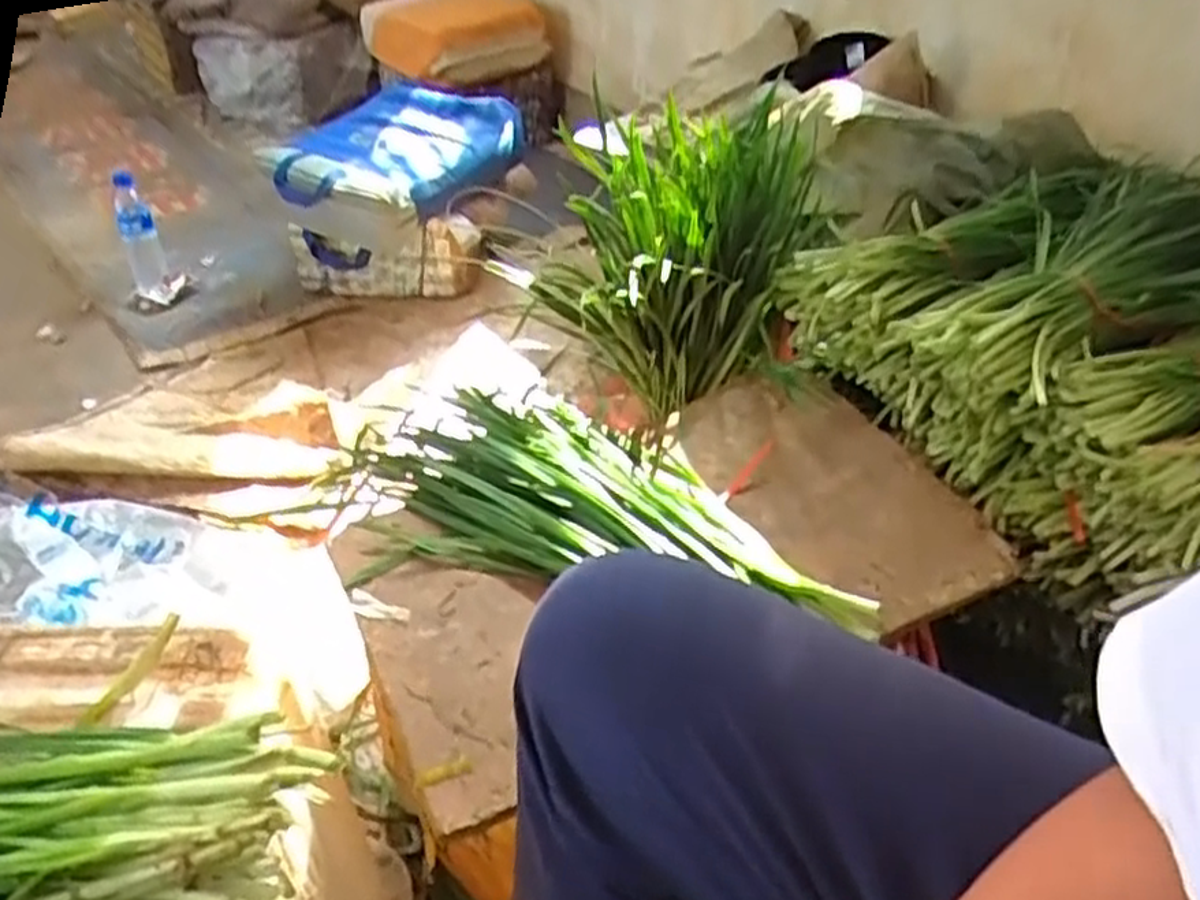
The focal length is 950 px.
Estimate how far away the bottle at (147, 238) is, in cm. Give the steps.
Opposite edges: (112, 173), (177, 297)
True size ≈ 25.1 cm
Size in pixels = √((177 − 112)² + (297 − 173)²) = 140 px
Depth = focal length × true size / size in pixels = 950 × 25.1 / 140 = 170.3 cm
